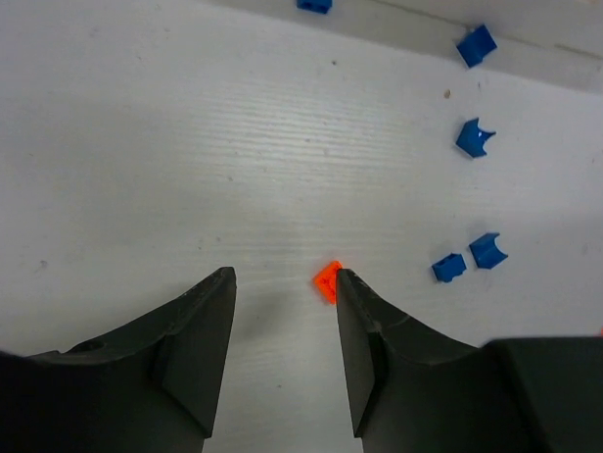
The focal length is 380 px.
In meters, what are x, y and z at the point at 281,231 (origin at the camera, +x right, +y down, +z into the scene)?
(-0.010, 0.003, 0.187)

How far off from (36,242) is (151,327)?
10.2 centimetres

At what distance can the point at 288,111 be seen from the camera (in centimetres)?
19.0

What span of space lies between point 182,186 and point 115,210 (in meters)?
0.030

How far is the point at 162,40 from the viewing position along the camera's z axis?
0.172 metres

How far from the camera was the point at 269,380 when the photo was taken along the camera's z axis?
0.184m

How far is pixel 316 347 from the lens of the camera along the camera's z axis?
0.630 ft

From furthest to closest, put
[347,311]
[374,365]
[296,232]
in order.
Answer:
[296,232], [347,311], [374,365]

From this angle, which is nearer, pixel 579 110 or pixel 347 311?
pixel 347 311

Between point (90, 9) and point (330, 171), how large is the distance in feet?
0.414

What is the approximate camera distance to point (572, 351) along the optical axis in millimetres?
33

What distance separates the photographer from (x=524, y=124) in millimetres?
237

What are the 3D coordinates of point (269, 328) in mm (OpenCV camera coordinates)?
(-15, 50, 185)

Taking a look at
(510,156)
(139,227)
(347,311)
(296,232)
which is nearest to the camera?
(347,311)

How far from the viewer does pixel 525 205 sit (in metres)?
0.237

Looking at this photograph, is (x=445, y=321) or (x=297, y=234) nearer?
(x=297, y=234)

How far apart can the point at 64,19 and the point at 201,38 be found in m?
0.055

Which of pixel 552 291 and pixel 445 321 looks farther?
pixel 552 291

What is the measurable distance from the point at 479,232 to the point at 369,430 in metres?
0.171

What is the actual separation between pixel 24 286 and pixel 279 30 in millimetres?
161

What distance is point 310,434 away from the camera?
19.0cm

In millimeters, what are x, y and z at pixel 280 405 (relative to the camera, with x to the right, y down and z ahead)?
(-10, 88, 186)

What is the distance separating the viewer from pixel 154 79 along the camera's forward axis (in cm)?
17.1
